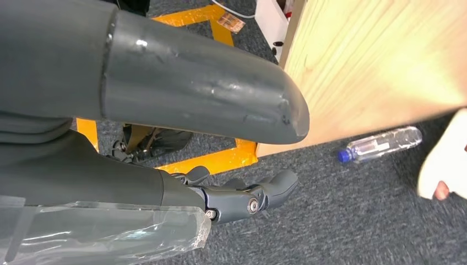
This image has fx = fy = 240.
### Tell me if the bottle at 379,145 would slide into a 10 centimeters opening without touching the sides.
Yes.

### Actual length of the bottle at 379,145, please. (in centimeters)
Looks like 22.7 centimeters.

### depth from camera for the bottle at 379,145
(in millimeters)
Approximately 607 millimeters.

